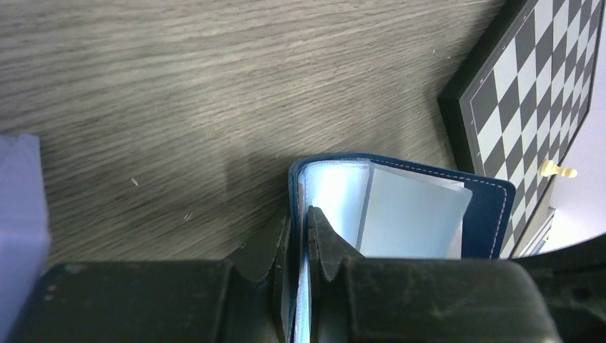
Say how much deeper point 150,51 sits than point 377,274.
6.8 centimeters
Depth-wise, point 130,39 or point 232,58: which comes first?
point 130,39
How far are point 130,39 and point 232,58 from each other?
3.6 centimeters
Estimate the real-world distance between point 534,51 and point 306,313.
29.2 centimeters
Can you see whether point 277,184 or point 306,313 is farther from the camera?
point 277,184
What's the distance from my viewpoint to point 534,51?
26.4 centimeters
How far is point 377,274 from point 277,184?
11.9 centimeters
